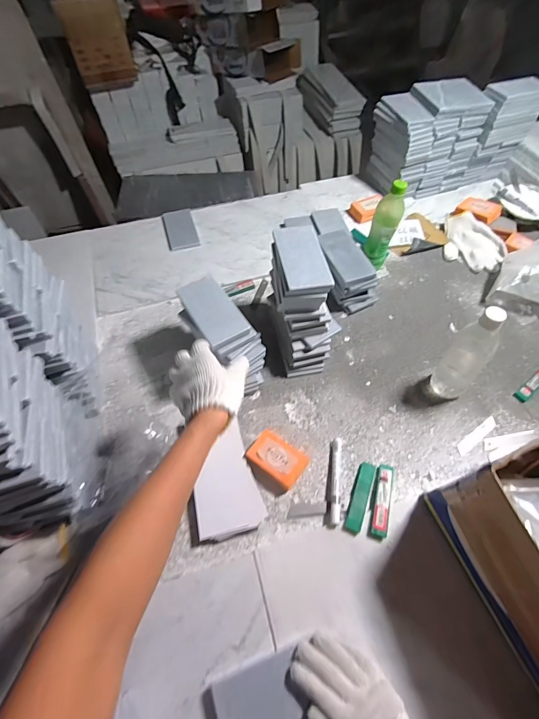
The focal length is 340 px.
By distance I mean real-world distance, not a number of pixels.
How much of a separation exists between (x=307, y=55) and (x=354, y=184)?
173.4 centimetres

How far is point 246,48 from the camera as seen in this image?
1607mm

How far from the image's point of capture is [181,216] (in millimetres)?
957

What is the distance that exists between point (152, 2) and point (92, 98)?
22.52 inches

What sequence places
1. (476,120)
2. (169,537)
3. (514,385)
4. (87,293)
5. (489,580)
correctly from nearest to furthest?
(169,537) → (489,580) → (514,385) → (87,293) → (476,120)

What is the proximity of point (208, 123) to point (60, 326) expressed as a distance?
1760 millimetres

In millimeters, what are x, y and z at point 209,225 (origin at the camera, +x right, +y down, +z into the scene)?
(-165, -370, 939)

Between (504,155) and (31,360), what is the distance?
1297 mm

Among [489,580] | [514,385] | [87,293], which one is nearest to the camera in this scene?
[489,580]

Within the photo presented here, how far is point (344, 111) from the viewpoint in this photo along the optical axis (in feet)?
5.844

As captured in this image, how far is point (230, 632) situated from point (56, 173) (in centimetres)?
202.3

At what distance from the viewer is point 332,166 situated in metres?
1.918

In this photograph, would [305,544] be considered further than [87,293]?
No

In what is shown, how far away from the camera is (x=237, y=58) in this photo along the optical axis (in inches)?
66.55

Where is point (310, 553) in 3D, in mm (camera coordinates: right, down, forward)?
(64, 299, 526)

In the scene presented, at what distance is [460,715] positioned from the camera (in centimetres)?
45.1

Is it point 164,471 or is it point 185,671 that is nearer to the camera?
point 164,471

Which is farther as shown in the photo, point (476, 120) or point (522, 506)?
point (476, 120)

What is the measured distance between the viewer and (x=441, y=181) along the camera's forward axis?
1007 millimetres

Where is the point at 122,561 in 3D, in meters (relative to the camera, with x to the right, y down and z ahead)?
(-0.111, 0.151, 0.256)

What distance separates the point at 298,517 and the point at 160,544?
0.323m

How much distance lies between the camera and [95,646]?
22.0 centimetres

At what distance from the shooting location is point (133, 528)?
0.894 ft
